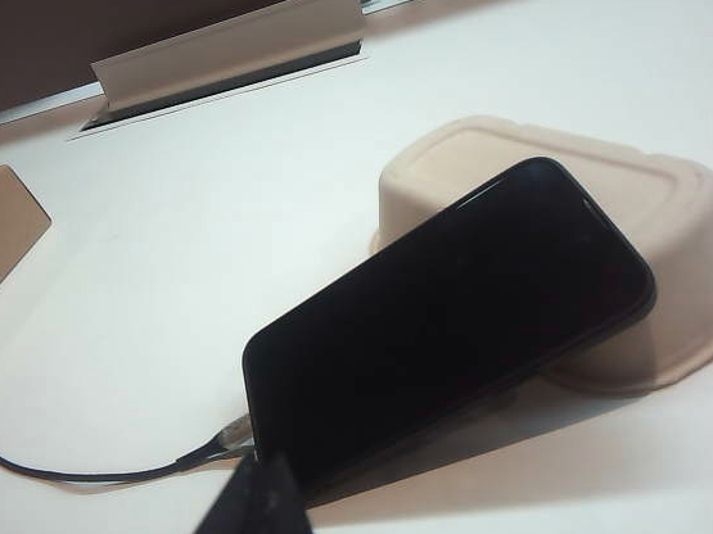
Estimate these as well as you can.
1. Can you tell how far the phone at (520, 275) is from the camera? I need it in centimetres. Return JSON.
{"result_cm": 21.7}
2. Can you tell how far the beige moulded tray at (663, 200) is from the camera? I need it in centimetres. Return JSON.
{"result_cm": 23.2}
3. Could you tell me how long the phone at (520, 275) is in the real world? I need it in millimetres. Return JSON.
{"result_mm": 164}
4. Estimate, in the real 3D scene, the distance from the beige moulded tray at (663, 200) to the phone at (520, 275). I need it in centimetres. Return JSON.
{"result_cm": 6.9}
